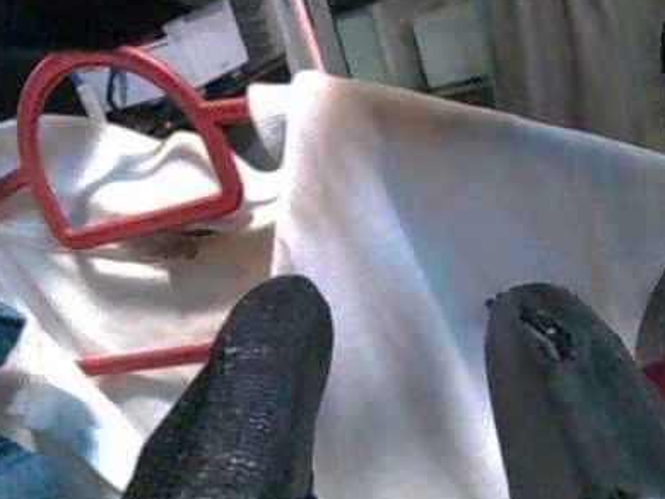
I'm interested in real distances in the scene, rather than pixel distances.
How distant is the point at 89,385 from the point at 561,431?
0.20m

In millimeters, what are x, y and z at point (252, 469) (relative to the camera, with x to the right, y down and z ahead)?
(-7, 19, 62)

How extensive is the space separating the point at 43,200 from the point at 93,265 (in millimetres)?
29

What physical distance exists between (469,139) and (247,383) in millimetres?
135

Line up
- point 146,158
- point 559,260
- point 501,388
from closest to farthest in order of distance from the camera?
point 501,388, point 559,260, point 146,158

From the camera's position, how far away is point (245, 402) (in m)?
0.07

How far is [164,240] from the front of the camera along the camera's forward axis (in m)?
0.26

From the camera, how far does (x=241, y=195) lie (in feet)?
0.77

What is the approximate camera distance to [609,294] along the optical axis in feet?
0.64

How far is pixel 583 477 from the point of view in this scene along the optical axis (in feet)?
0.20

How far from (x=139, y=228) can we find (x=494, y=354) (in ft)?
0.61

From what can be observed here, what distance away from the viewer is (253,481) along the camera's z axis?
0.199 feet

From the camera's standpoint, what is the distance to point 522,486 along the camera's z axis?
0.08m

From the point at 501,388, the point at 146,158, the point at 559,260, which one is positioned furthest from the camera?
the point at 146,158

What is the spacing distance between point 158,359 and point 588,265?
152mm

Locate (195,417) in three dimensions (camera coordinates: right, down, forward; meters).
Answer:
(-0.013, 0.016, 0.067)

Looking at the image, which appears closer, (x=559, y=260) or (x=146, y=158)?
(x=559, y=260)

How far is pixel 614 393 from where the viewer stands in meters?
0.07

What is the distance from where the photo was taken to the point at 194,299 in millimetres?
258

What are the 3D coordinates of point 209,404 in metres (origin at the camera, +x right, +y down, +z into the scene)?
(-0.012, 0.015, 0.067)

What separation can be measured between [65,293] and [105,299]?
0.051 ft
